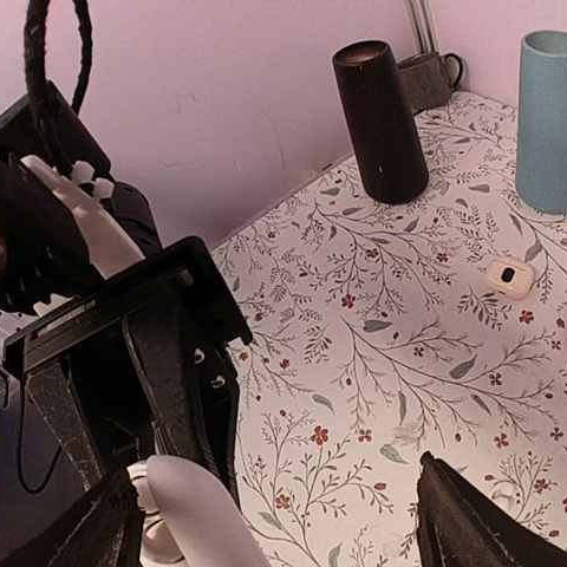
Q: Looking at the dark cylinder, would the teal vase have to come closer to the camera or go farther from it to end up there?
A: farther
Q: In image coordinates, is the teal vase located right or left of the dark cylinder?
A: right
